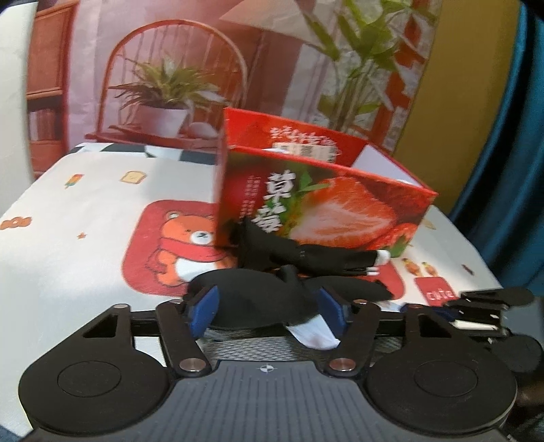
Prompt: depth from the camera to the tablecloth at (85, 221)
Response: Approximately 28 centimeters.

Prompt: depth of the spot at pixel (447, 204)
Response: Approximately 73 centimeters.

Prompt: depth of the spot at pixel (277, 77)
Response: Approximately 60 centimeters.

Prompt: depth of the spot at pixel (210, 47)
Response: Approximately 52 centimeters.

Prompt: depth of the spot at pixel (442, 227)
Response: Approximately 55 centimeters.

